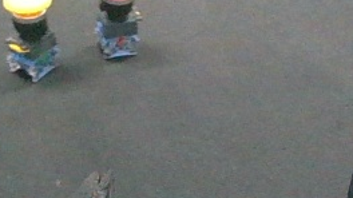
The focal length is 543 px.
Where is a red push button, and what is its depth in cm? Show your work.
Position in the image: (117, 10)
Opposite edges: (101, 15), (139, 15)
Apparent span = 139 - 101 = 38 px
Physical span ≈ 3.7 cm
Distance from the camera = focal length · physical span / apparent span = 543 · 3.7 / 38 = 52.9 cm
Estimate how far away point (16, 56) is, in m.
0.480
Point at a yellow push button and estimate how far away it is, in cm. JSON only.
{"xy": [28, 31], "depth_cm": 46.1}
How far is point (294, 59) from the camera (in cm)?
55.4
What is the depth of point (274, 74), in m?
0.528
